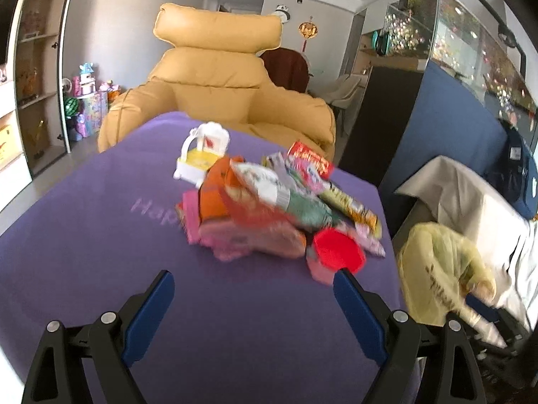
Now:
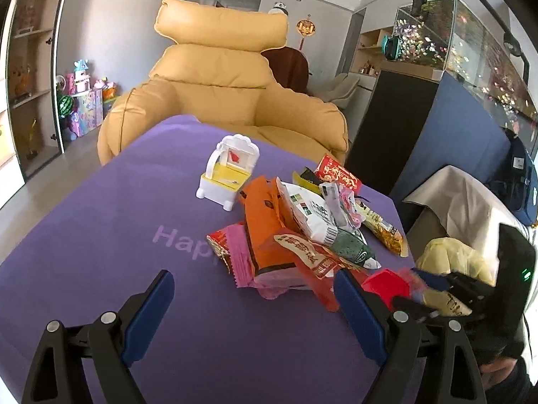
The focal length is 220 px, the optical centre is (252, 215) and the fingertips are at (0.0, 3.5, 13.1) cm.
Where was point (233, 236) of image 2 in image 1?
[188, 198]
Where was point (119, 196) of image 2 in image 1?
[108, 177]
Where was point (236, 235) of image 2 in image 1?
[192, 201]
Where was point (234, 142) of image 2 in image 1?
[208, 129]
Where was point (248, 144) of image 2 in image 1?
[219, 130]
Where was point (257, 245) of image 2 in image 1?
[206, 207]
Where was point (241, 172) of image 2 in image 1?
[216, 156]
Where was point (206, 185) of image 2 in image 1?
[182, 167]
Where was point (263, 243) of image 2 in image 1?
[213, 206]
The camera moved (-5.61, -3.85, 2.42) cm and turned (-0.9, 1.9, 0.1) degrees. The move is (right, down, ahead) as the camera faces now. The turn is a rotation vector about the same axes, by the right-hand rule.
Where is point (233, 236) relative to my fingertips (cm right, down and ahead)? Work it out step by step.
In image 1: (188, 198)
Lens distortion: small
Without the rotation = (188, 198) rotated by (0.9, -1.9, -0.1) degrees = (180, 194)
Parallax in x = 180 - 233 = -53 px
Pixels from centre = 180 - 252 = -72 px
Depth = (focal length × move right - pixels from centre × move ahead) / parallax = (220 × (-5.61) - (-72) × 2.42) / (-53) = (-1234.2 - (-174.24)) / (-53) = -1059.96 / (-53) = 20.0 cm
Right of the camera = (x - centre x) × depth / focal length = (233 - 252) × 20.0 / 220 = -1.7 cm
Down from the camera = (y - centre y) × depth / focal length = (236 - 215) × 20.0 / 220 = 1.9 cm
From the fingertips = (right, down, depth) - fingertips = (-1.7, 1.9, 20.0) - (0.0, 3.5, 13.1) = (-1.7, -1.6, 6.9) cm
If I closed now, would that point be between the fingertips? no
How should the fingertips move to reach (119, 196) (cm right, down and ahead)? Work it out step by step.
In image 1: (108, 177)
Lens distortion: too large to triangulate
Depth by eye ≈ 25.5 cm
Right of the camera ≈ -17.9 cm
Down from the camera ≈ -2.6 cm
From the fingertips = (right, down, depth) - fingertips = (-17.9, -2.6, 25.5) - (0.0, 3.5, 13.1) = (-17.9, -6.1, 12.4) cm
If I closed now, would that point be between the fingertips? no
